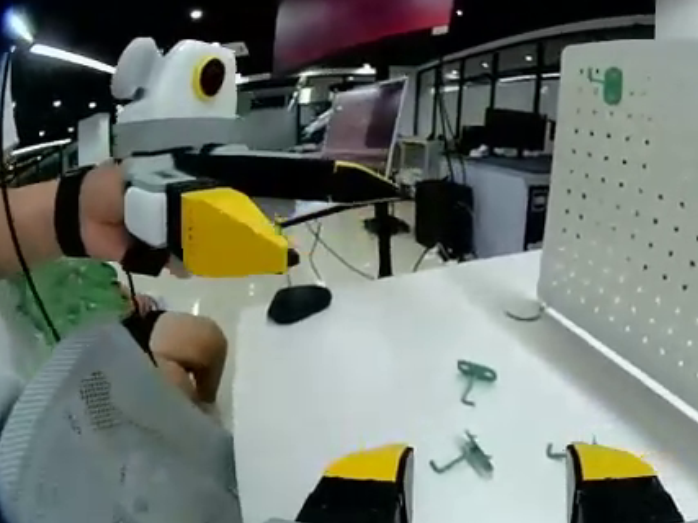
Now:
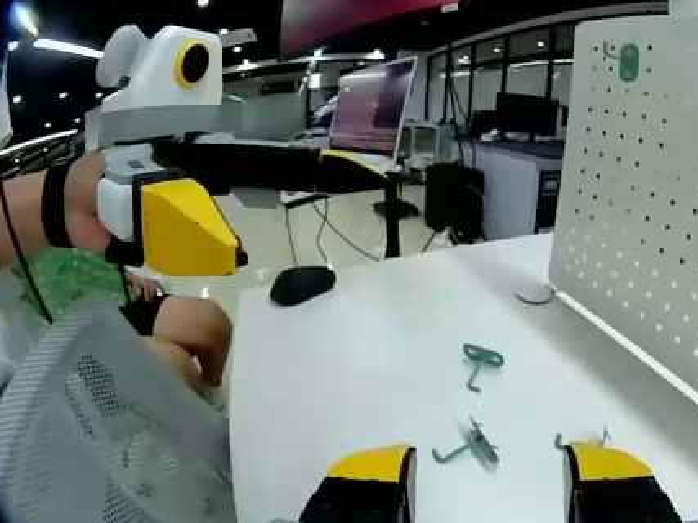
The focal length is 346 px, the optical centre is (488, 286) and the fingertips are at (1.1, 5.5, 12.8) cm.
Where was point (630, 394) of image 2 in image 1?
[618, 405]
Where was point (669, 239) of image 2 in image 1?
[653, 256]
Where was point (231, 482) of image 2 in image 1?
[237, 496]
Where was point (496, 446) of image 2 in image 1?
[491, 456]
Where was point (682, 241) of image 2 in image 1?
[665, 257]
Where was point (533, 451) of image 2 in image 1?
[528, 461]
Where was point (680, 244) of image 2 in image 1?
[663, 260]
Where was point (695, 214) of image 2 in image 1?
[677, 232]
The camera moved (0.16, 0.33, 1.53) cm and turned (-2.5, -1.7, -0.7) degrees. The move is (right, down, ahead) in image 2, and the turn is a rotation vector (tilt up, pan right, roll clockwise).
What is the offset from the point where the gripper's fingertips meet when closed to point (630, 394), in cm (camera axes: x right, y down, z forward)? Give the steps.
Same point in image 1: (618, 405)
Lens distortion: too large to triangulate
Estimated depth ~ 31.3 cm
Right of the camera ~ 14.1 cm
Down from the camera ~ 10.9 cm
From the fingertips = (right, down, depth) - fingertips = (14.1, 10.9, 31.3) - (1.1, 5.5, 12.8) = (13.0, 5.4, 18.5) cm
If I closed now, would that point be between the fingertips? no
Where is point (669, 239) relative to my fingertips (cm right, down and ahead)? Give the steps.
Same point in image 1: (653, 256)
Lens distortion: too large to triangulate
Estimated depth ~ 30.5 cm
Right of the camera ~ 17.8 cm
Down from the camera ~ -4.6 cm
From the fingertips = (right, down, depth) - fingertips = (17.8, -4.6, 30.5) - (1.1, 5.5, 12.8) = (16.7, -10.1, 17.7) cm
If I closed now, would that point be between the fingertips? no
